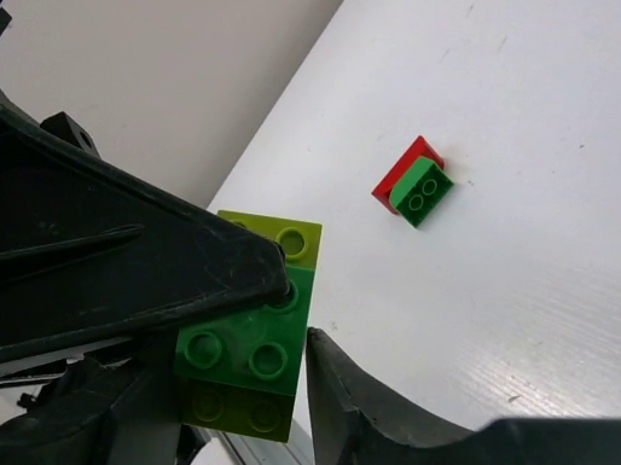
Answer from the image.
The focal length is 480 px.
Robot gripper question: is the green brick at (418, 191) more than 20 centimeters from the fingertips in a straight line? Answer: Yes.
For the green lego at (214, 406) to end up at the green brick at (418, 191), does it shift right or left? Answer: Right.
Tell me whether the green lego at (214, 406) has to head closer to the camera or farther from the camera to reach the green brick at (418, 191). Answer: Farther.
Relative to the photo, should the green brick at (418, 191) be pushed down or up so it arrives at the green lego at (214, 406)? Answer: Down.
